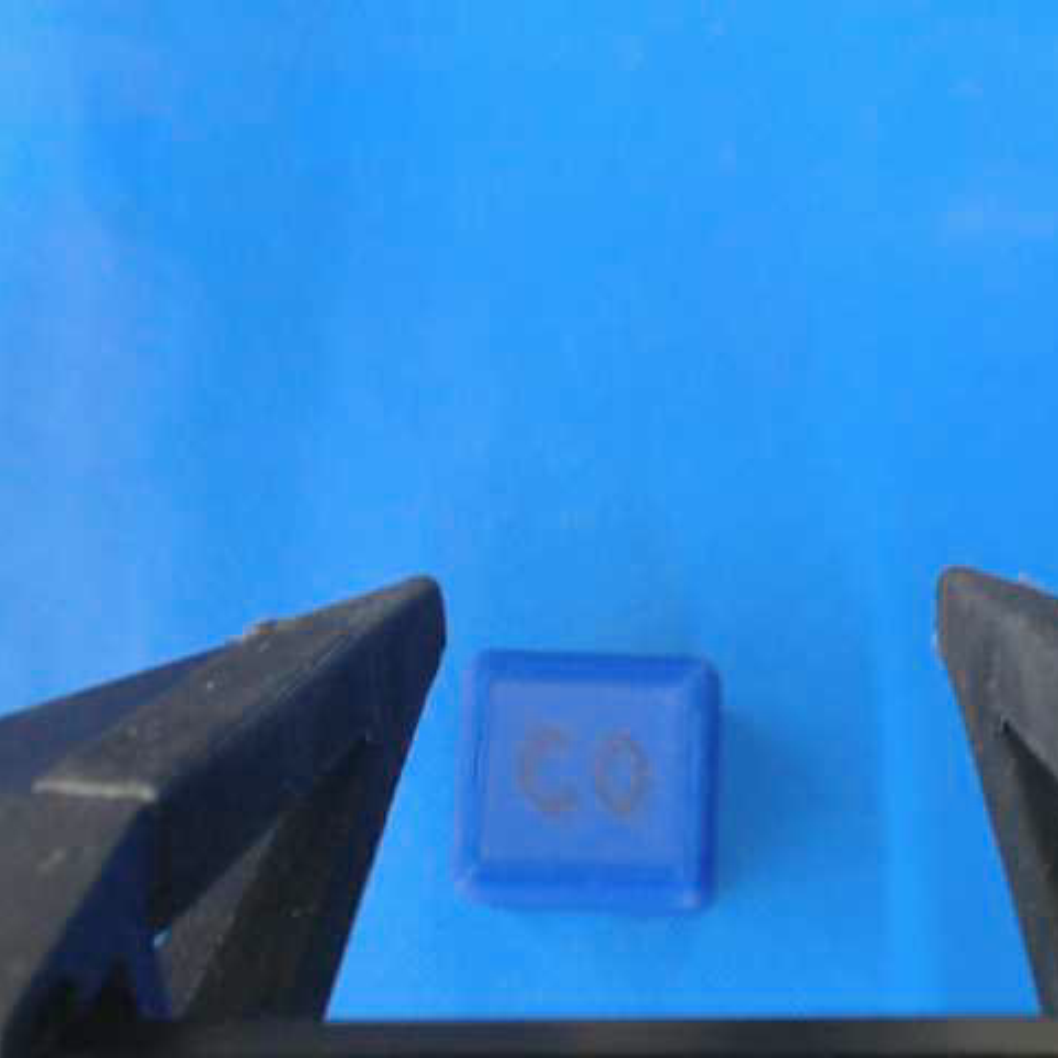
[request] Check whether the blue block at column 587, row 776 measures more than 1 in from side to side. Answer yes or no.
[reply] Yes.
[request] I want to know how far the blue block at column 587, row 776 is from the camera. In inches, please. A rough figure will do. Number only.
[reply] 9
